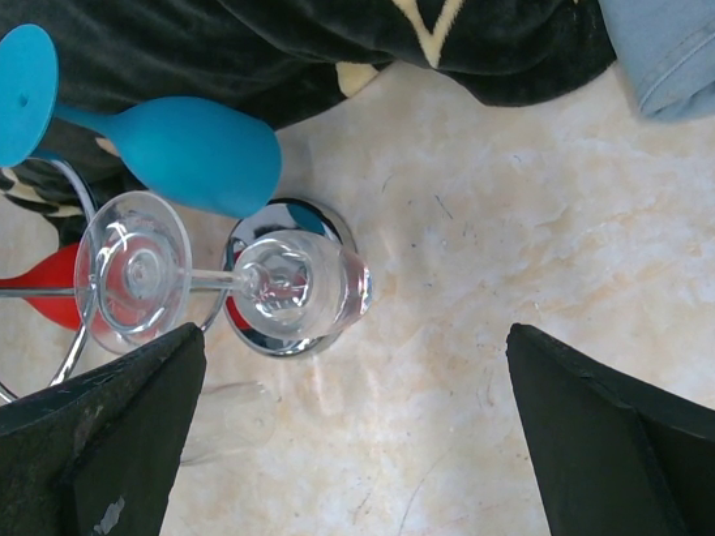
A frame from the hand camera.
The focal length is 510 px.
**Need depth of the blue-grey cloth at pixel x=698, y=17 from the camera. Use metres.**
0.282 m.

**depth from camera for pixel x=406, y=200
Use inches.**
16.4 in.

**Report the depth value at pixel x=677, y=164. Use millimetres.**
319 mm.

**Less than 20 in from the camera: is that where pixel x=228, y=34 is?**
Yep.

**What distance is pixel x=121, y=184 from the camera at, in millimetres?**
576 mm.

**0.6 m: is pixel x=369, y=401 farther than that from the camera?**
Nope.

